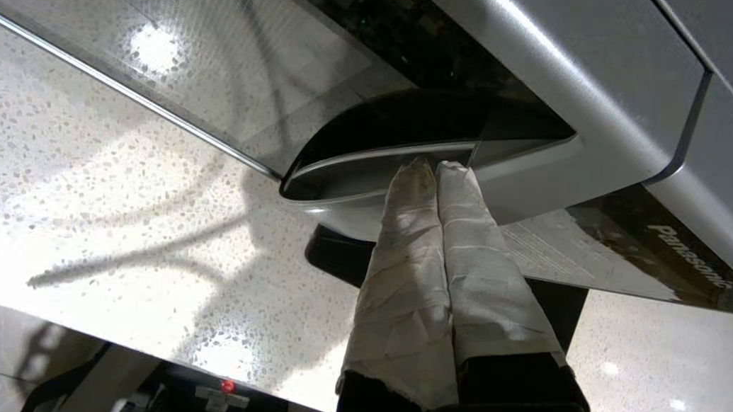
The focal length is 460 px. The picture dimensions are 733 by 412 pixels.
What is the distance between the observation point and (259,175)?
1.136 ft

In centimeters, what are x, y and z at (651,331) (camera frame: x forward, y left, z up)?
(60.7, -38.4, -16.9)

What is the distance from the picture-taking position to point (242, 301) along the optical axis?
1.127 feet

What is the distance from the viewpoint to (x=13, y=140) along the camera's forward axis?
0.938ft

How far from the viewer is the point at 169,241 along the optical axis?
1.057ft

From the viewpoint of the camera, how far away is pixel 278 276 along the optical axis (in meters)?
0.354

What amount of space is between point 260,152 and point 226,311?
117 mm

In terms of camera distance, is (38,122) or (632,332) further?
(632,332)

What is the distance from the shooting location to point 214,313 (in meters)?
0.335

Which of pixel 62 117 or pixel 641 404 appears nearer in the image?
pixel 62 117

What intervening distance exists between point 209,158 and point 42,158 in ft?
0.316

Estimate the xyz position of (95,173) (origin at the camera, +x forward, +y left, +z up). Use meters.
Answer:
(0.304, 0.172, 0.021)

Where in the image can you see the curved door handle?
[360,164]

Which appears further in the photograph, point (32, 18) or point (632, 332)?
point (632, 332)

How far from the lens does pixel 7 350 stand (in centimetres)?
101.1

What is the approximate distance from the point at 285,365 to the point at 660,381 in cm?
54.3

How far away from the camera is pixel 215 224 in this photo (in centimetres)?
33.4

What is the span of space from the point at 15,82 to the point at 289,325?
0.234 metres
